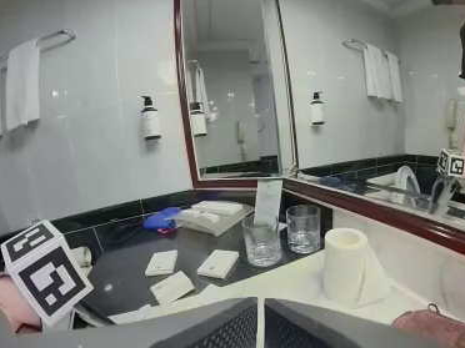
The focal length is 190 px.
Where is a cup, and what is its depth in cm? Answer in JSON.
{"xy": [303, 218], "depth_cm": 38.8}
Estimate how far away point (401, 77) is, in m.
1.125
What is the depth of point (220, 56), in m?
0.761
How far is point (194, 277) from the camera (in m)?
0.365
